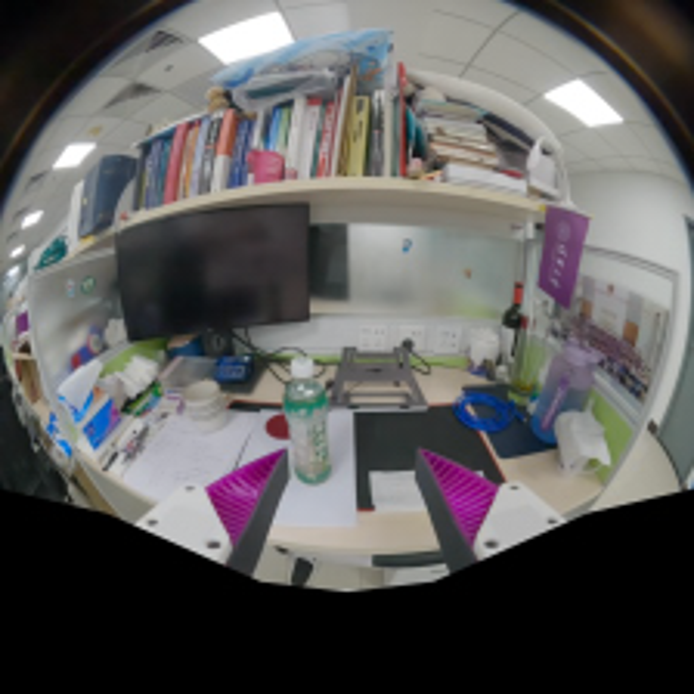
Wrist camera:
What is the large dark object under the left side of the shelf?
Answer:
It is a black computer monitor with its screen off.
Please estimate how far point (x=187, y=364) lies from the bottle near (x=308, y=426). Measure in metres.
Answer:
roughly 0.525m
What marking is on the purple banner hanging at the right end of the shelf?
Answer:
It has pale lettering and a small round emblem on it.
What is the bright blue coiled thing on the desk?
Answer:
A coiled cable
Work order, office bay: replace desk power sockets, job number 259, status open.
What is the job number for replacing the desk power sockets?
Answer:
The job number is 259.
